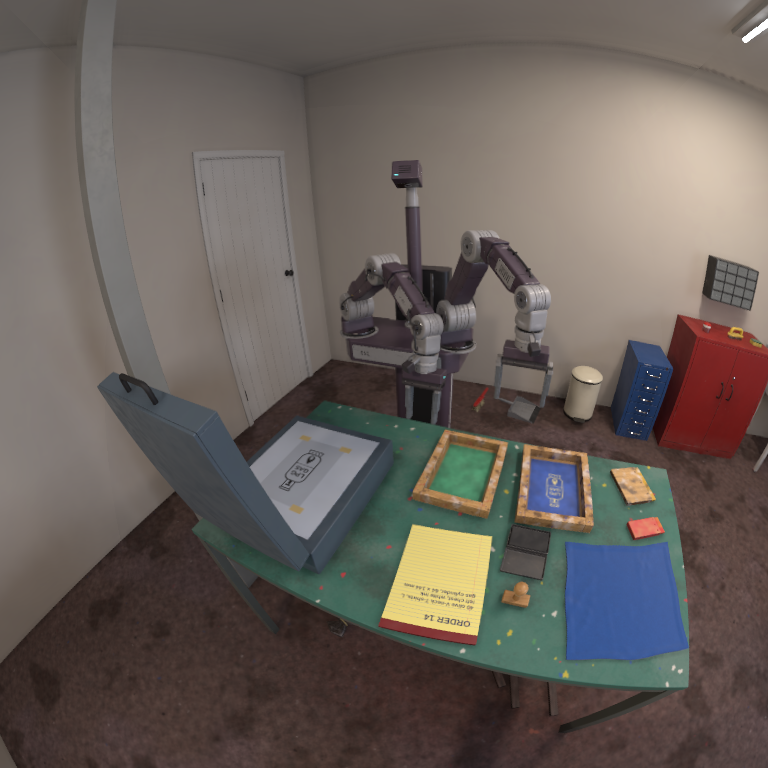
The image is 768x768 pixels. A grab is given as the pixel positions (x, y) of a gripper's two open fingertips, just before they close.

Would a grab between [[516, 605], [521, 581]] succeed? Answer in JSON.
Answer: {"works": true}

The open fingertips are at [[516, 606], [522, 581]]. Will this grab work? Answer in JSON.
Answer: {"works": true}

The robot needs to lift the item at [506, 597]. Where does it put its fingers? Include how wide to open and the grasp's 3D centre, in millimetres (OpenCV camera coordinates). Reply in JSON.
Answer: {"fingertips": [[504, 585], [533, 599]], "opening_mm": 73, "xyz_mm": [290, 449, 636]}

